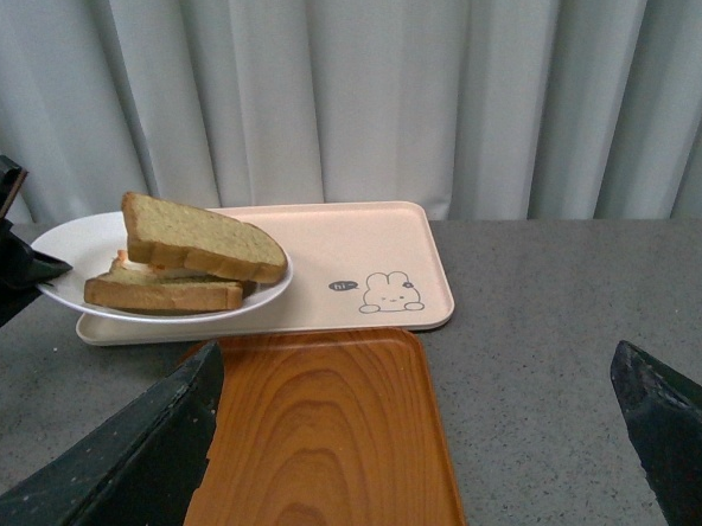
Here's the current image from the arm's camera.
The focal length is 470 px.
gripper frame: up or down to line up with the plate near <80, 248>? down
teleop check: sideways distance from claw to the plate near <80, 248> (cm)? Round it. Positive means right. -28
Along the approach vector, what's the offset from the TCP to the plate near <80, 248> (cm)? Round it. 30
